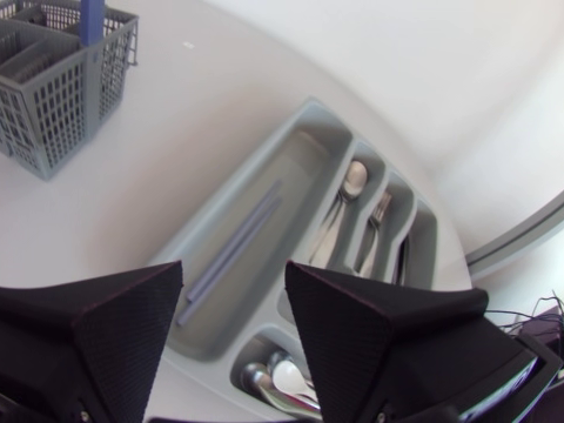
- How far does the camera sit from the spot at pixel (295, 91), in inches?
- 18.3 inches
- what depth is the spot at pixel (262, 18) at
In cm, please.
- 55.6 centimetres
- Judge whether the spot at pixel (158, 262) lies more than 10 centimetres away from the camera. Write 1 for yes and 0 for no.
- 1
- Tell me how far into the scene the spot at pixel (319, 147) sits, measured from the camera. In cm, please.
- 39.0 centimetres
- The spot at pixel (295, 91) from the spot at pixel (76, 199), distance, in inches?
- 16.2 inches
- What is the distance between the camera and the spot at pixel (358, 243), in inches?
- 12.0 inches
